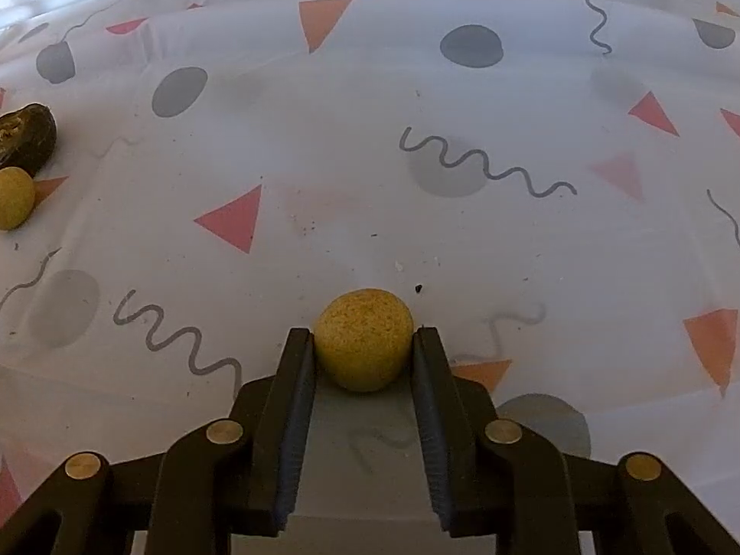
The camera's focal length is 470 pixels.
Give your best guess for how wide the small yellow-green fruit at <361, 337> is. Roughly is fine. Reply in plain English.
The width of the small yellow-green fruit at <361, 337> is 1 in.

What's the depth to the small yellow-green fruit at <361, 337>? Roughly is fine. Reply in plain English.
Judging by eye, the small yellow-green fruit at <361, 337> is 4 in from the camera.

depth from camera for the dark fruit at <21, 140>
Roughly is fine. Reply in plain English.
Relative to the camera, the dark fruit at <21, 140> sits at a depth of 7 in.

